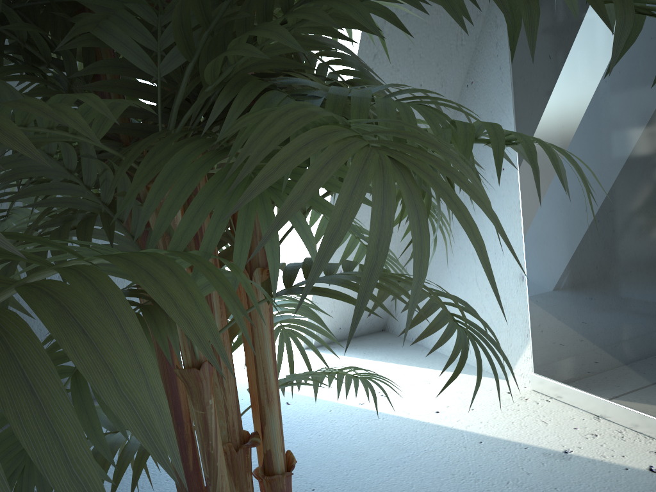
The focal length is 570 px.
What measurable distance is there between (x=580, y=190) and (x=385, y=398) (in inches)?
36.5

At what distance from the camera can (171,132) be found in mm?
438

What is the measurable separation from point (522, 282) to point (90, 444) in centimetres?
157

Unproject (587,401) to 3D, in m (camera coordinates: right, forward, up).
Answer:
(0.77, 1.68, -0.46)

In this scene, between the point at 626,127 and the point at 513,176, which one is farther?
the point at 513,176

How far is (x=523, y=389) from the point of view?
191 centimetres

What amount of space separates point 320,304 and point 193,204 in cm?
214

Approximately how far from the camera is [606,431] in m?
1.56

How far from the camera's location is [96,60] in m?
0.53

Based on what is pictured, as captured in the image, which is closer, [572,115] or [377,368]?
[572,115]

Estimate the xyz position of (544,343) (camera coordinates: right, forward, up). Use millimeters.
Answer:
(690, 1813, -312)

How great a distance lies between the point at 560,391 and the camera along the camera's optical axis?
177 cm

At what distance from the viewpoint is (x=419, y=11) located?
173cm

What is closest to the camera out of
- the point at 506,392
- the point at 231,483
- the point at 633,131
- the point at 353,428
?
the point at 231,483

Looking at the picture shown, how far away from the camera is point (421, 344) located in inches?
98.7

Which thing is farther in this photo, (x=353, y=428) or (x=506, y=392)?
(x=506, y=392)

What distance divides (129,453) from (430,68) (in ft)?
5.42

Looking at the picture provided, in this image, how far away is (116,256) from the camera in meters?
0.27

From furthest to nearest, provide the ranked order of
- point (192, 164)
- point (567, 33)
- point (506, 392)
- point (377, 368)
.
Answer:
point (377, 368) → point (506, 392) → point (567, 33) → point (192, 164)

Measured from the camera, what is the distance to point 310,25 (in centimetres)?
43

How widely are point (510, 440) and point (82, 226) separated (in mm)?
1417

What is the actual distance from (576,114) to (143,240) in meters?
1.38

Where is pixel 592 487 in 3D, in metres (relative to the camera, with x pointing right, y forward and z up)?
(0.61, 1.31, -0.56)
